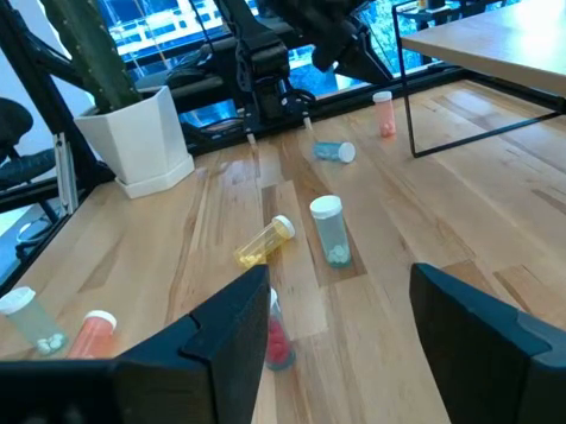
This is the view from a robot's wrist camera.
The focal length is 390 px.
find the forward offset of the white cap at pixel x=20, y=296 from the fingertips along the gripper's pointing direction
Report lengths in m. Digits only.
0.178
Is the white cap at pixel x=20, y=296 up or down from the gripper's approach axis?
down
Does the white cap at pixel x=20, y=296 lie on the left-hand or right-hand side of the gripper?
left
